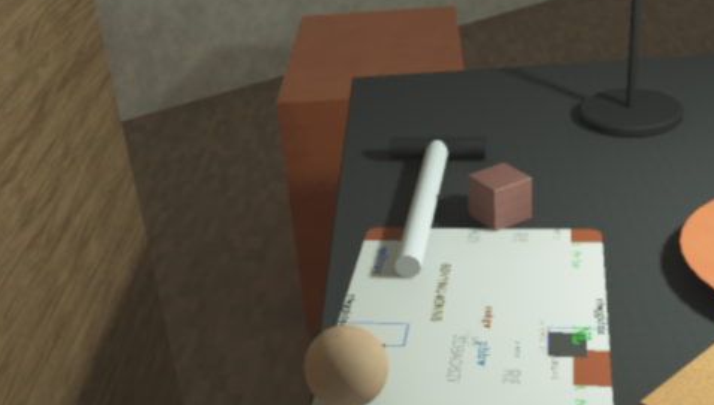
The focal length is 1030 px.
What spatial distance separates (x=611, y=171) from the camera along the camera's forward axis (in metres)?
1.137

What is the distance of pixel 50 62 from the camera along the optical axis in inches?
49.34

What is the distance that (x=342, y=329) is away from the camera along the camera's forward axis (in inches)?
31.24

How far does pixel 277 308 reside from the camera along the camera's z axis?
2562mm

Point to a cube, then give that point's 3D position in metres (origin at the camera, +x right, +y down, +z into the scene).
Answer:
(499, 196), at (0.142, -0.006, 1.025)

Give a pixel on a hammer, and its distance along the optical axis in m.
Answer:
(427, 187), 1.084 m

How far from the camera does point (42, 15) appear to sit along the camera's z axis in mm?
1240
